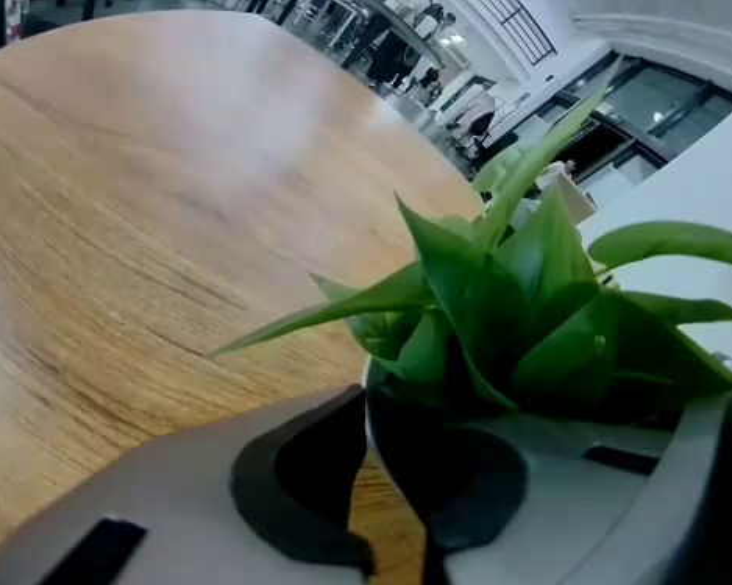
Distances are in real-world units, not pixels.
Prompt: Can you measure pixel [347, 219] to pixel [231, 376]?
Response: ~18cm

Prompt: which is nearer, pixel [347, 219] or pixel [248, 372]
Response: pixel [248, 372]

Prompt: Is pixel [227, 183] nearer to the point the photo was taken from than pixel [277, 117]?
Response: yes

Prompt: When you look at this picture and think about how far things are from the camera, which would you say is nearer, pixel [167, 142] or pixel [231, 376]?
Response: pixel [231, 376]

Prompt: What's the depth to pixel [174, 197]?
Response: ~12cm

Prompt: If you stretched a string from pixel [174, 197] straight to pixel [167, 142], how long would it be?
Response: ~6cm

